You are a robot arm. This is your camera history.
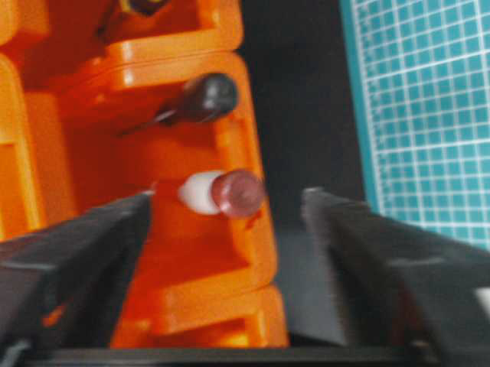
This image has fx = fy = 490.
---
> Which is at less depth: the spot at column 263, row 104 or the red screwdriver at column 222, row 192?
red screwdriver at column 222, row 192
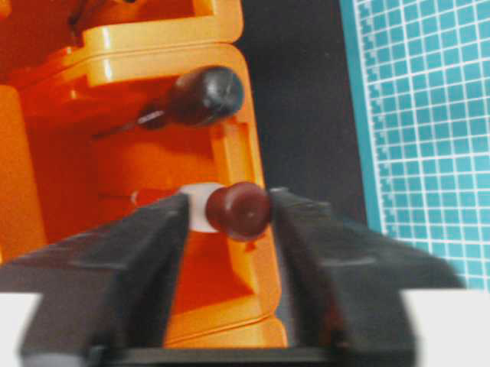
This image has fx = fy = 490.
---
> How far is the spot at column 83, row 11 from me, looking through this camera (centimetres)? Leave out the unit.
27.8
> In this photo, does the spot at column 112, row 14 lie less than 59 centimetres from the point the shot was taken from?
yes
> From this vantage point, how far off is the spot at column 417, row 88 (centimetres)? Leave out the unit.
28.3
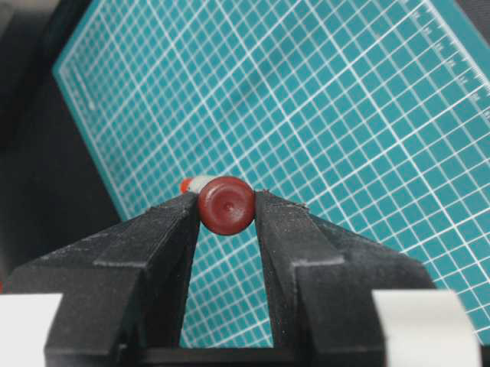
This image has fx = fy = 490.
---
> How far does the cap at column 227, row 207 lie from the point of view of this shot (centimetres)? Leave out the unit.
15.3
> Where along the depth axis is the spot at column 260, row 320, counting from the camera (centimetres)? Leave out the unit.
32.9
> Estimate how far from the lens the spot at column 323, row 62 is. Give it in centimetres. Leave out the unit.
27.3
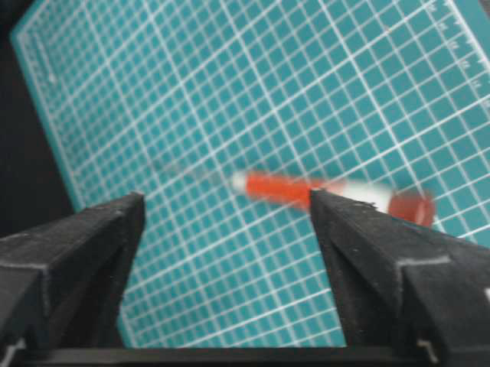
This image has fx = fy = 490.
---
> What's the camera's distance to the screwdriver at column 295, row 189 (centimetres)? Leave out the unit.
24.8
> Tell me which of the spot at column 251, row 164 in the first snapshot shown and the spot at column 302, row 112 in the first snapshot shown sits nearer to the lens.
spot at column 251, row 164 in the first snapshot shown
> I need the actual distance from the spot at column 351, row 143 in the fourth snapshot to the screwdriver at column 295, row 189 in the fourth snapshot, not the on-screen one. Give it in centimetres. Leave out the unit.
3.6
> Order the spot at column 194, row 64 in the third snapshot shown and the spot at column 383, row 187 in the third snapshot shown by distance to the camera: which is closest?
spot at column 383, row 187 in the third snapshot shown
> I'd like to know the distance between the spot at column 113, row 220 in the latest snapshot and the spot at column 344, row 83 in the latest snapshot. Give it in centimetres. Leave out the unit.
16.0
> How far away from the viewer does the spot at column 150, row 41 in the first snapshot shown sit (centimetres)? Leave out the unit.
20.6
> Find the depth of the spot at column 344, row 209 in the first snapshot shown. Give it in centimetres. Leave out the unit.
12.8
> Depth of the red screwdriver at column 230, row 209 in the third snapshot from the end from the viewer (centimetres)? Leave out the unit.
16.2
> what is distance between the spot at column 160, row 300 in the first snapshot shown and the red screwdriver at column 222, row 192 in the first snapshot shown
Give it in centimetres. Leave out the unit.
5.8
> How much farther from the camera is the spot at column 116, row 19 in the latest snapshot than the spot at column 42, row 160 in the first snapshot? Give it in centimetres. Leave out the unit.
15.2
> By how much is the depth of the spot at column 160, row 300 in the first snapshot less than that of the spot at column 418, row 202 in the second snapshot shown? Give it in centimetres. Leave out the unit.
8.9
